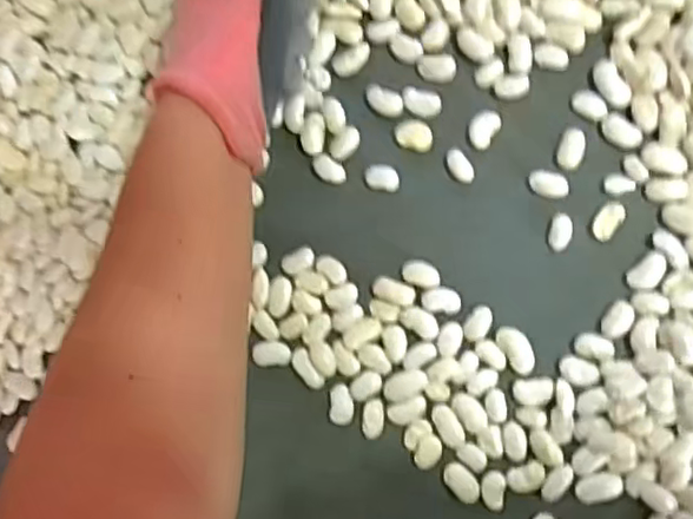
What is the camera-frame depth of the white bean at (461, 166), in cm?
40.8
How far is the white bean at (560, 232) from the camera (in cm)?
39.9
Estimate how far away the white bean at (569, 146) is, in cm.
39.9
